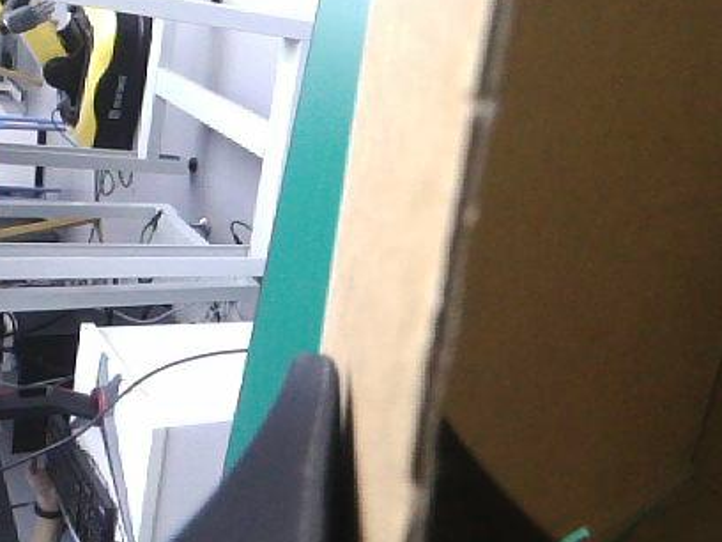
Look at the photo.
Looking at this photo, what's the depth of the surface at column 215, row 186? Approximately 274.8 centimetres.
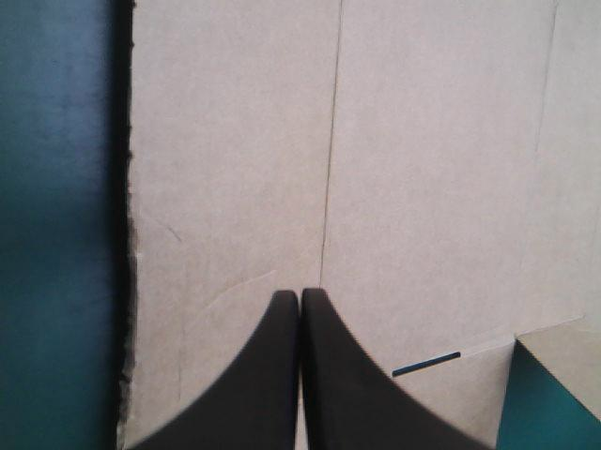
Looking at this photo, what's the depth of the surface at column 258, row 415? Approximately 6.6 centimetres.
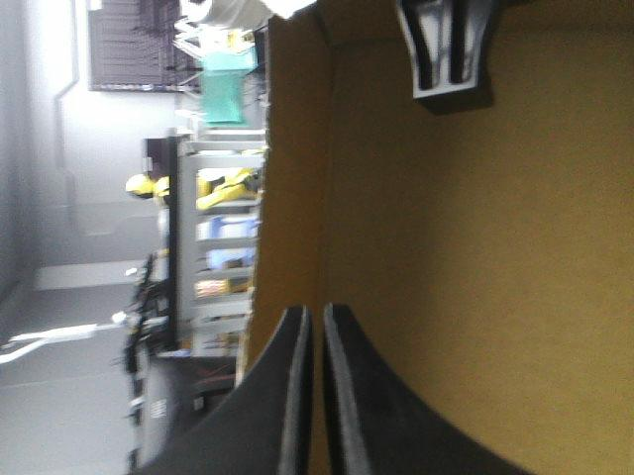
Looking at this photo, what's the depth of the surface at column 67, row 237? Approximately 545.1 centimetres.
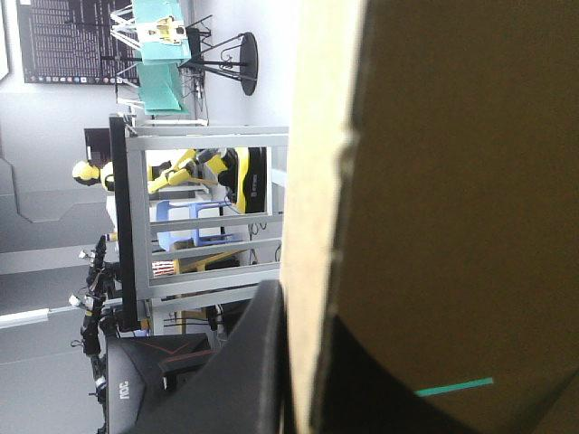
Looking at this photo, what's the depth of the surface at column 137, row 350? Approximately 162.3 centimetres.
